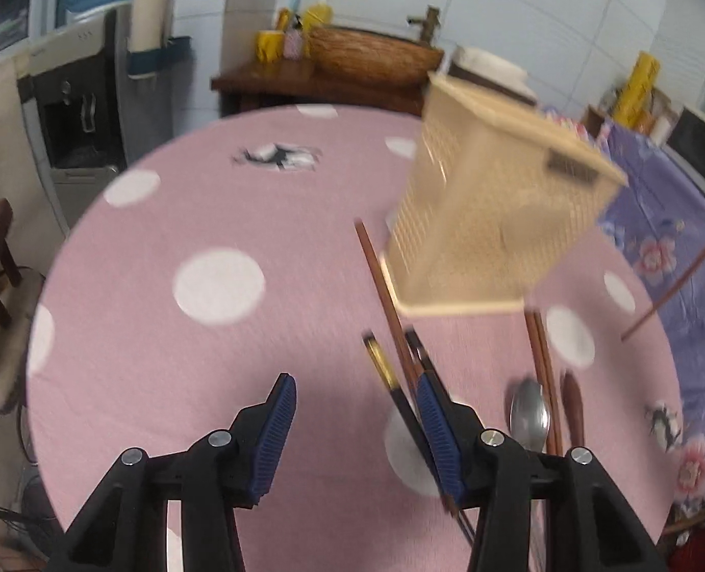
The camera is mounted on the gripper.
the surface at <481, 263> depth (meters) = 0.198
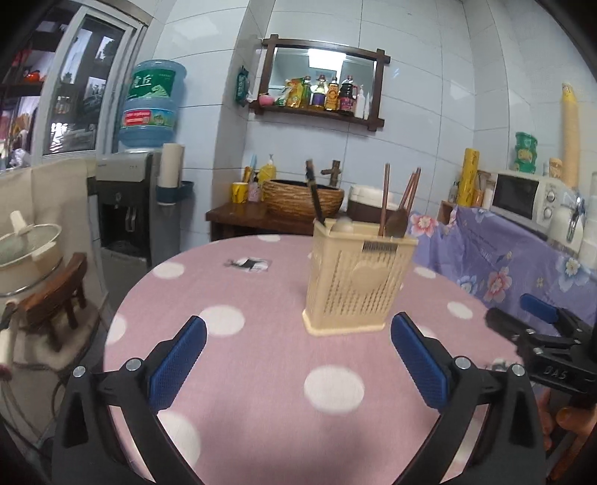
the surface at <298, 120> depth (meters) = 1.177
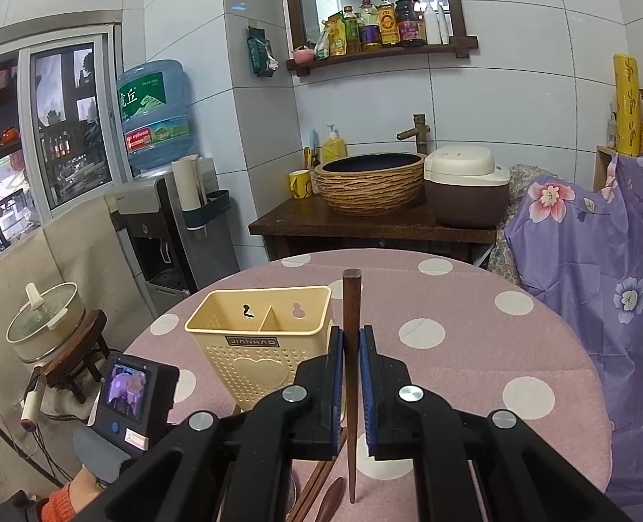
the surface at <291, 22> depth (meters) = 1.012
